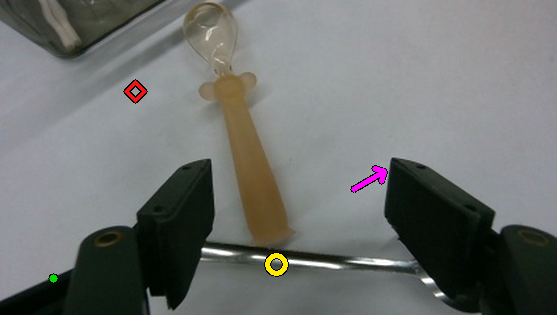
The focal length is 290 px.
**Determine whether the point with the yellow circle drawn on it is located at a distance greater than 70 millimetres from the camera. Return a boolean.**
True

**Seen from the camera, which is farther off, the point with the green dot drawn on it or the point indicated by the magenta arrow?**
It's the point indicated by the magenta arrow.

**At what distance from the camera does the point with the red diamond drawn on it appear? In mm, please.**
145 millimetres, roughly.

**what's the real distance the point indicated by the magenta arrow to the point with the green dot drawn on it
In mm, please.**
Straight line: 130 millimetres.

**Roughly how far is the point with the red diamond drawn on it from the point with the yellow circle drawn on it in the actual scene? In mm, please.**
~111 millimetres

